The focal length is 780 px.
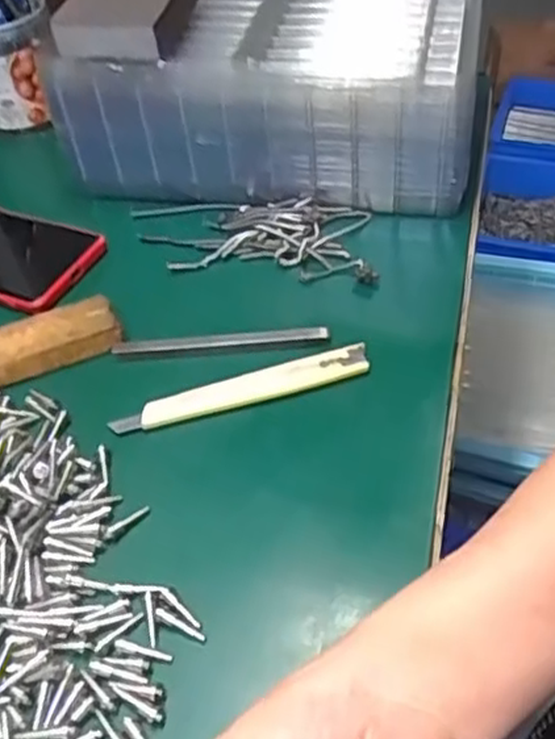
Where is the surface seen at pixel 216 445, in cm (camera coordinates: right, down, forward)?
(-3.1, 3.9, 40.5)

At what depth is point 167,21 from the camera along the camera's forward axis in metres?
0.48

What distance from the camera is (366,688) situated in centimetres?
25.8

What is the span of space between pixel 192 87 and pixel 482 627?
356 mm

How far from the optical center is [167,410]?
0.41 m

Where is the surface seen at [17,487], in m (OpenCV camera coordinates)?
(-0.122, 0.055, 0.375)

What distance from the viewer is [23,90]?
23.51 inches

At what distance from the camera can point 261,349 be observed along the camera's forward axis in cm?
44.5

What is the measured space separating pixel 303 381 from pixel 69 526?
0.460 feet

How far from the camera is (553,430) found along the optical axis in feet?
2.45

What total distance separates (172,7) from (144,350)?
0.22 m

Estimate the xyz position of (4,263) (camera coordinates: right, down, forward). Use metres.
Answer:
(-0.246, -0.096, 0.712)

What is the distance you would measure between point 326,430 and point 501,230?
1148mm

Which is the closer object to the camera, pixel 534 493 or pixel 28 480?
pixel 534 493

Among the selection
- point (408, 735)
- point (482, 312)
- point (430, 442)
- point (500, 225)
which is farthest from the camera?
point (500, 225)

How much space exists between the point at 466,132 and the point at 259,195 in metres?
0.14

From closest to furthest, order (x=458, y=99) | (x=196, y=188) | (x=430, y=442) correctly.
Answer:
(x=430, y=442) < (x=458, y=99) < (x=196, y=188)

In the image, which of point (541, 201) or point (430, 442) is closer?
point (430, 442)

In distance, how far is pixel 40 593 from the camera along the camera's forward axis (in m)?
0.35

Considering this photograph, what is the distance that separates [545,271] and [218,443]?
1.946 feet

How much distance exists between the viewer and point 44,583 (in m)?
0.35

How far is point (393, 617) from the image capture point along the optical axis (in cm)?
28.0
